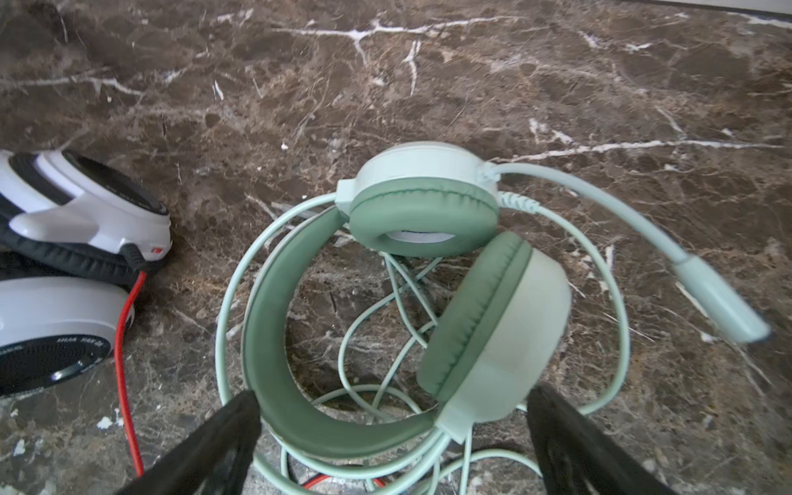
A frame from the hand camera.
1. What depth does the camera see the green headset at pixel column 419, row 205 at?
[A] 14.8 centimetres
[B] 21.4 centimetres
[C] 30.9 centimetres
[A] 14.8 centimetres
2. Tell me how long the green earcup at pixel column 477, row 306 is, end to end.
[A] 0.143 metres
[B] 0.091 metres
[B] 0.091 metres
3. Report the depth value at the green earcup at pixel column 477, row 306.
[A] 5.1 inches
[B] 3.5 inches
[A] 5.1 inches
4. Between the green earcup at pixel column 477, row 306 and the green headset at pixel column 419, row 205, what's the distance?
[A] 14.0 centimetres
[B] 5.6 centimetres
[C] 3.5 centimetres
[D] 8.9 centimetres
[B] 5.6 centimetres
